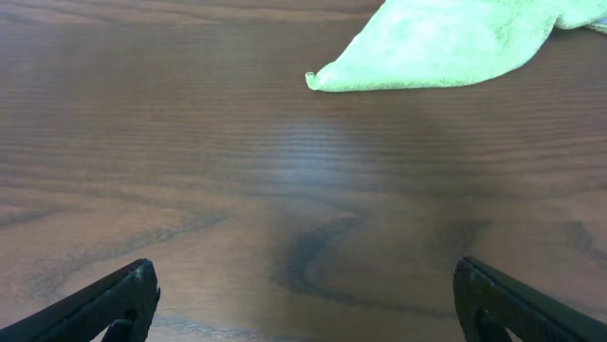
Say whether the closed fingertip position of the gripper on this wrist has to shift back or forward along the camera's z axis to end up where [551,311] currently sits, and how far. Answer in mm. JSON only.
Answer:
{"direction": "back", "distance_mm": 33}

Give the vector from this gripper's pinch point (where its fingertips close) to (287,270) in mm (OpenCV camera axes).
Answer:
(-7, 23, 81)

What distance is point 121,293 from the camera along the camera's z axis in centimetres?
7.8

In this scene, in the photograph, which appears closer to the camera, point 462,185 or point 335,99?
point 462,185

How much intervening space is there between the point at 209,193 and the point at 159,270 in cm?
5.3

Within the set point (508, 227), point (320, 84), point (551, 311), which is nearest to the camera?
point (551, 311)

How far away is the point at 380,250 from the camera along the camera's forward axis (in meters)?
0.180

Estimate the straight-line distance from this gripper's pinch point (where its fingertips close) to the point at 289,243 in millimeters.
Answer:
88

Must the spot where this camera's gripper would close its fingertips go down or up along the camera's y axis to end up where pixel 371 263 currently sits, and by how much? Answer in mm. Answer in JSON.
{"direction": "down", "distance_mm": 19}

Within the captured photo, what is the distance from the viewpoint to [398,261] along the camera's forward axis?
17.7 cm

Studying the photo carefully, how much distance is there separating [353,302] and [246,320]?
5.9 cm

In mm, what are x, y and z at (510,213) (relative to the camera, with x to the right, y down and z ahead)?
(130, 27, 189)

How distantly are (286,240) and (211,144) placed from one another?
0.087 m

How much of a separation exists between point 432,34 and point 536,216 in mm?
147

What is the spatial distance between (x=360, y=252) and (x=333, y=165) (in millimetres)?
59

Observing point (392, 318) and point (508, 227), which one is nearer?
point (392, 318)

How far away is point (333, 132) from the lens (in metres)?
0.218

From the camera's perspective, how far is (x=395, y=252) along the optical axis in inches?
7.06

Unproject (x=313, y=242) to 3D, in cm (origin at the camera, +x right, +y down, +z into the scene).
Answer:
(0.8, 4.3, 18.3)

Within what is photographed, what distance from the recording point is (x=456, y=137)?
0.214m

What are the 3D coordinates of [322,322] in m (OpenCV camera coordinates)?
(0.012, 0.081, 0.163)

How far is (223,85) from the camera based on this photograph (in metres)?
0.240

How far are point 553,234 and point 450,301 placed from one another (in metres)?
0.079

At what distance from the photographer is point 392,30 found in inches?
9.51

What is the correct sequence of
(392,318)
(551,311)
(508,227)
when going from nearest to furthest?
1. (551,311)
2. (392,318)
3. (508,227)

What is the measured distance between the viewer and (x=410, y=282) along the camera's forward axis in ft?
0.563

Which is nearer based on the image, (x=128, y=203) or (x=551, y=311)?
(x=551, y=311)
